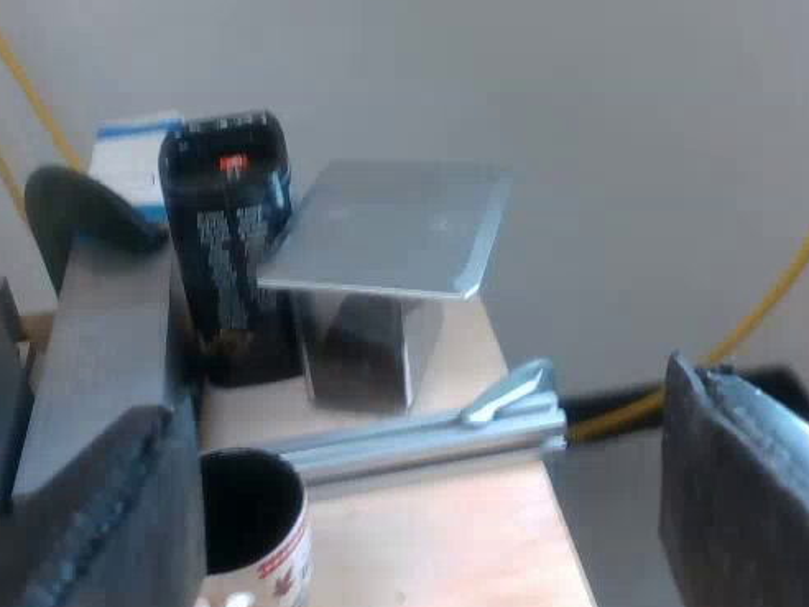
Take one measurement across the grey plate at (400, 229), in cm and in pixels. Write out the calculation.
True size ~ 13.6 cm
Opposite edges: (291, 224), (495, 232)
Apparent size = sqrt((495 - 291)**2 + (232 - 224)**2) = 204 px
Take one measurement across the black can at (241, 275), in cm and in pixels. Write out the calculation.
True size ~ 18.6 cm
Opposite edges: (215, 119), (259, 382)
Apparent size = sqrt((259 - 215)**2 + (382 - 119)**2) = 267 px
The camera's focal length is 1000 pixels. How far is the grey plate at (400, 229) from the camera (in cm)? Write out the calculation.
Depth = focal length * true size / apparent size = 1000 * 13.6 / 204 = 66.7 cm
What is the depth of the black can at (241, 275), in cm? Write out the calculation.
Depth = focal length * true size / apparent size = 1000 * 18.6 / 267 = 69.7 cm
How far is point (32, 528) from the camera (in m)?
0.08
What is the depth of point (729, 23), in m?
1.23
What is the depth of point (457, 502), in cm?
61.5
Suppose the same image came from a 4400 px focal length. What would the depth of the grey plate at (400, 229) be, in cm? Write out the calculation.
Depth = focal length * true size / apparent size = 4400 * 13.6 / 204 = 293.3 cm
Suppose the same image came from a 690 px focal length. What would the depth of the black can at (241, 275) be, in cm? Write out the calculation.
Depth = focal length * true size / apparent size = 690 * 18.6 / 267 = 48.1 cm
